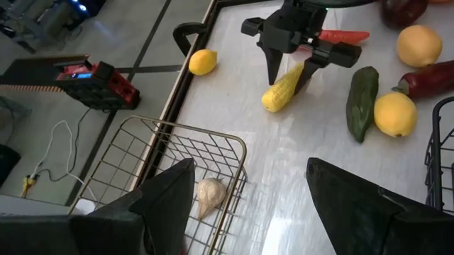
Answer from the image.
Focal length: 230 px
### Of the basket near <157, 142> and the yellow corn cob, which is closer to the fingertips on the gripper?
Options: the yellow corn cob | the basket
the yellow corn cob

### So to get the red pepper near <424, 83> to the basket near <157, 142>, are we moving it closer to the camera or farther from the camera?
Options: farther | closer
farther

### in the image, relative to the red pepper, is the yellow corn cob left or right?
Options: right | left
left

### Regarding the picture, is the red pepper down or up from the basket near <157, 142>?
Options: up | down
up

